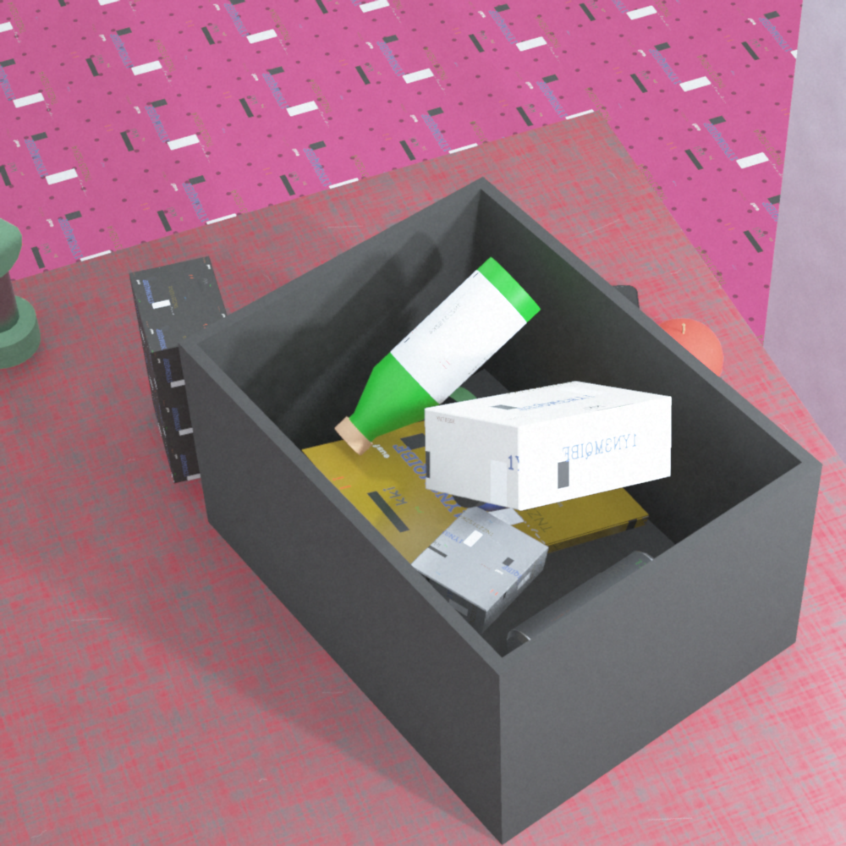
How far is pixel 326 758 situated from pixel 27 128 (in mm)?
1736

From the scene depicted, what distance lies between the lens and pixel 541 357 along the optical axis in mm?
1900

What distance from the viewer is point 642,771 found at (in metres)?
1.722

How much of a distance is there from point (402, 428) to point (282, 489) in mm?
158

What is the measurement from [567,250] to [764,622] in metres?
0.331

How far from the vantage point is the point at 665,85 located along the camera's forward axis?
326.9 cm

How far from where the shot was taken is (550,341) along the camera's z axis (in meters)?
1.871

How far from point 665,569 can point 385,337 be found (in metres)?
0.405

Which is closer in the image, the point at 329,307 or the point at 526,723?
the point at 526,723

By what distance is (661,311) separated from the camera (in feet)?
6.715

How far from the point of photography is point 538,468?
1578 mm

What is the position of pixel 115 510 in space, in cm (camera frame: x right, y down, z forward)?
(-26.2, 7.5, 191.3)

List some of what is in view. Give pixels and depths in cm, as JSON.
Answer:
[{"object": "bottle", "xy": [439, 354], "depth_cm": 174.4}]

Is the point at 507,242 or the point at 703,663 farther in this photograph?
the point at 507,242

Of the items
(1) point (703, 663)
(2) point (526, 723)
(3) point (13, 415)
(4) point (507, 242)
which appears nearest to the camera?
(2) point (526, 723)

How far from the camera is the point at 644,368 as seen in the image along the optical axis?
1761mm

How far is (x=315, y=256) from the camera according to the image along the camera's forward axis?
2110mm

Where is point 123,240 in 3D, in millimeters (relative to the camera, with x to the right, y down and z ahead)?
(-413, -251, 3091)
